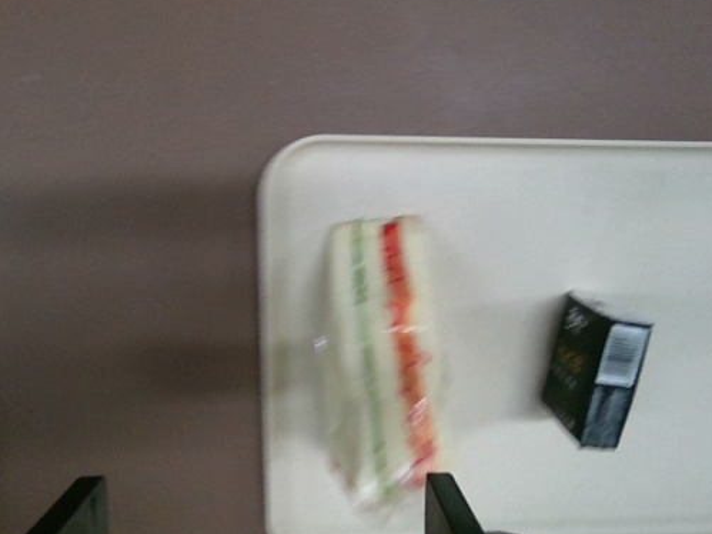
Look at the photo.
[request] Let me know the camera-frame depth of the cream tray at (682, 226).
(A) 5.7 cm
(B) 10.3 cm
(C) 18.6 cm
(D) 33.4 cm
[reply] D
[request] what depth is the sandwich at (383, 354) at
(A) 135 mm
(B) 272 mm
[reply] B
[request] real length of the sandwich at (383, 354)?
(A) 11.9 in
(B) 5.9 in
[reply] B
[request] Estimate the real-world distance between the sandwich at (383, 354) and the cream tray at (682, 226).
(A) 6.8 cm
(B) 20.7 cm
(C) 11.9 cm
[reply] B
